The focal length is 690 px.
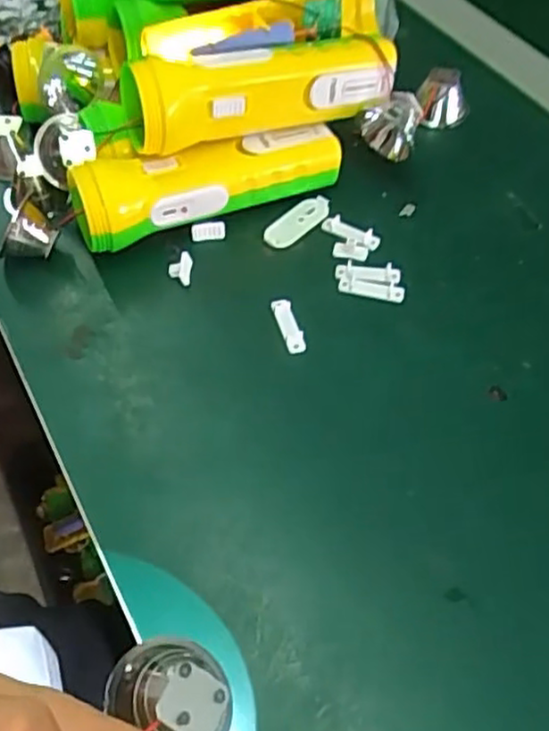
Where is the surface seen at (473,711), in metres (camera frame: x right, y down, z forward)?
(0.079, 0.138, 0.273)

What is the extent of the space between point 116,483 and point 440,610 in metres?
0.160

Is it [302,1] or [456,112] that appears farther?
[456,112]

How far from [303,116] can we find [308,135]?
11 millimetres

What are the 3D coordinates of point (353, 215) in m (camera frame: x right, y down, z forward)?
(0.048, -0.092, 0.440)

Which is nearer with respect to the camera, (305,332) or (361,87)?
(305,332)

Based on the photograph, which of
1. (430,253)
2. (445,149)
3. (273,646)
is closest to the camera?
(273,646)

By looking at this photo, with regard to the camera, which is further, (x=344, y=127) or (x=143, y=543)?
(x=344, y=127)

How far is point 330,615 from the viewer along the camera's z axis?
299 mm

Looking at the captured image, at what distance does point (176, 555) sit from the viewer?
1.024 feet

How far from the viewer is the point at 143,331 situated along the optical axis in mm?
392

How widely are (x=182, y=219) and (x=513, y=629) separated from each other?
11.10 inches

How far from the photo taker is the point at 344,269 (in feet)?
1.362

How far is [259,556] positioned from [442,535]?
3.30 inches

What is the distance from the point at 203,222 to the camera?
1.393 ft

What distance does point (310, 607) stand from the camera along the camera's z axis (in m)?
0.301

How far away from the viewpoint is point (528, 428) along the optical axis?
0.354 meters

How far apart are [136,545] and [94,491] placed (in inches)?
1.45

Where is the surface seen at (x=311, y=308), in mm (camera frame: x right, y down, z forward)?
(21, -32, 401)

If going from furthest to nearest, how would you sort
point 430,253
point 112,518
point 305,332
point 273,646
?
point 430,253, point 305,332, point 112,518, point 273,646

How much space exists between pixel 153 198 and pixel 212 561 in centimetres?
21.0

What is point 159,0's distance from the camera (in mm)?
450

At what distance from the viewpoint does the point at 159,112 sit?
39.1 centimetres
